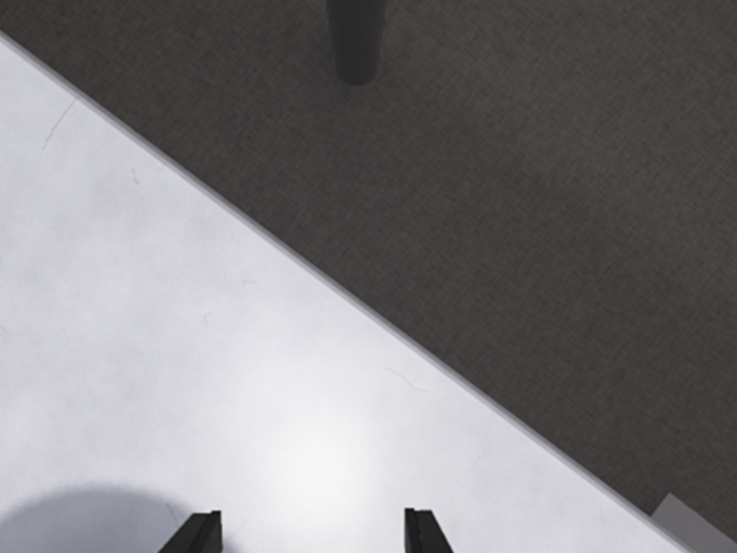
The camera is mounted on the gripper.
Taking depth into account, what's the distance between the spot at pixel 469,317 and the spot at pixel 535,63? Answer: About 50.2 centimetres.
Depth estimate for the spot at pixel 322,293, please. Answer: It's 22.7 centimetres away.
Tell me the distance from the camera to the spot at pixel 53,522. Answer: 22.9 centimetres.
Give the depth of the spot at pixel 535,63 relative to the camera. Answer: Looks like 99.9 centimetres.
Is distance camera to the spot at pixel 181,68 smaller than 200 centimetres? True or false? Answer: True
